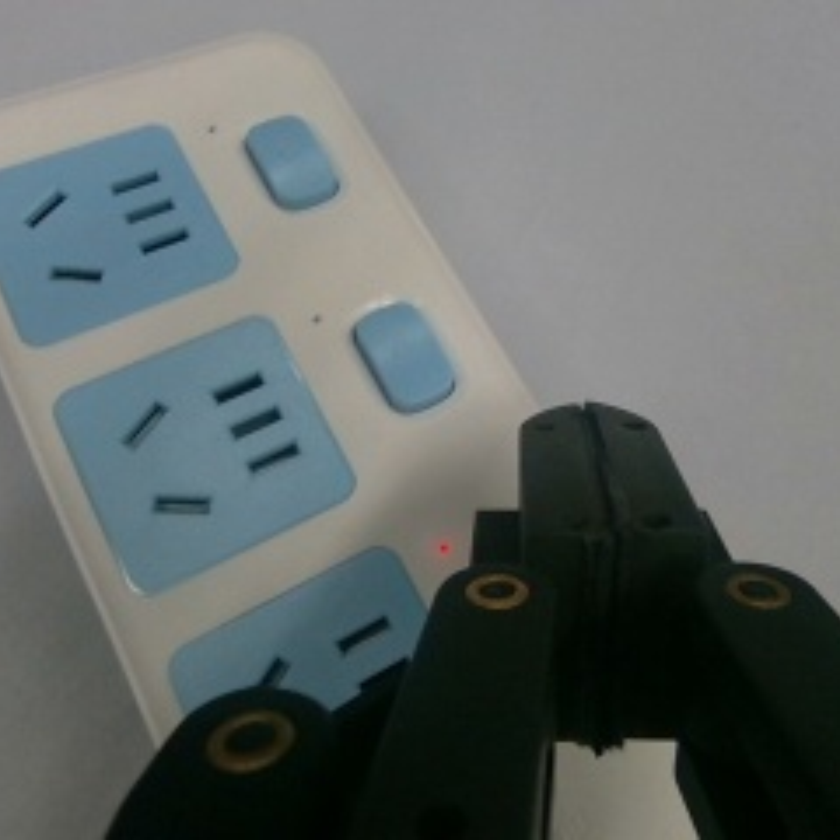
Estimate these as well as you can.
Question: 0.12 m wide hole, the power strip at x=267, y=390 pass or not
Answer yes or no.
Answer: Yes

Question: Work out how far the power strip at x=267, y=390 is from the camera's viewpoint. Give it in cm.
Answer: Its depth is about 11.7 cm.

